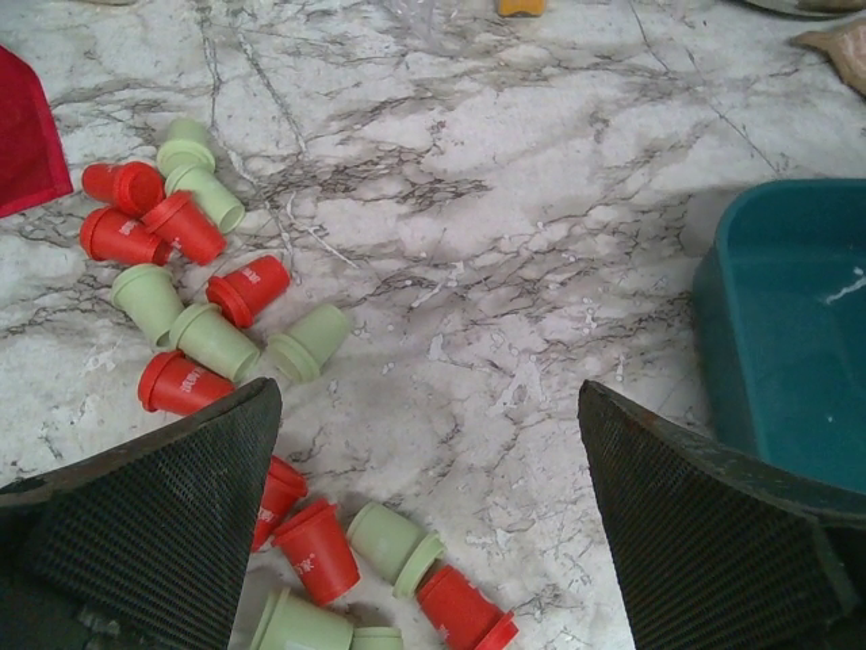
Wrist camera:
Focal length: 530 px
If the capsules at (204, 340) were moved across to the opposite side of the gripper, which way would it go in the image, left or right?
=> right
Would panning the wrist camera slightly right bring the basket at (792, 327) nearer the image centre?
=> yes
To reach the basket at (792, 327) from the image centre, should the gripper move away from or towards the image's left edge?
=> away from
